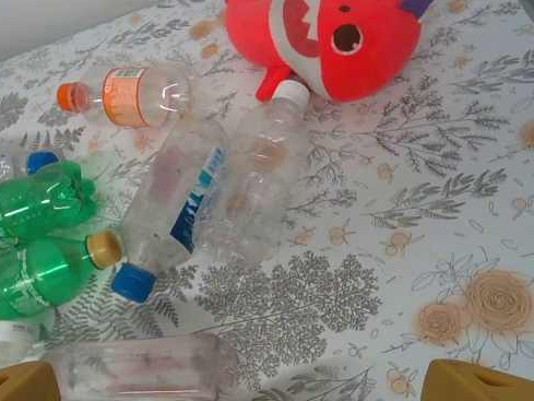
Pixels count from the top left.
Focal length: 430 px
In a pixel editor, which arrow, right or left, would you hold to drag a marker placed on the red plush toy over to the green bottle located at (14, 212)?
Left.
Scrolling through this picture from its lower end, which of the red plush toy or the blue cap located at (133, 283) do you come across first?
The blue cap.
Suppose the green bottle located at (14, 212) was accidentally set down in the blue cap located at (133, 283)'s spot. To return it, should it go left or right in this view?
Left.
